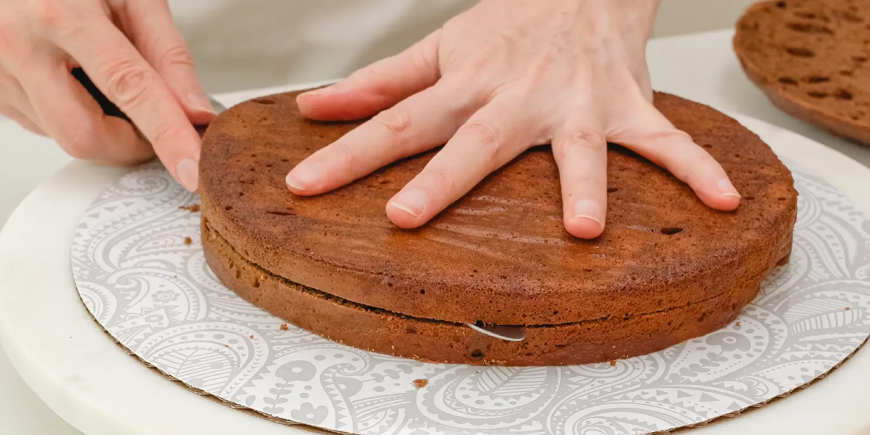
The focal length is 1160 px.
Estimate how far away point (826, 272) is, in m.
0.486
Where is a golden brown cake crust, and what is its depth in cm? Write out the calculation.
Position in the image: (496, 228)
Edge pixels: (204, 210), (787, 241)
Size in the image = sqrt((787 - 204)^2 + (241 - 210)^2) = 584 px
Actual size: about 22.5 cm
Depth = focal length * actual size / size in the image = 1160 * 22.5 / 584 = 44.7 cm
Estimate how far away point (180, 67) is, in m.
0.542
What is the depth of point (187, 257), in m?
0.485
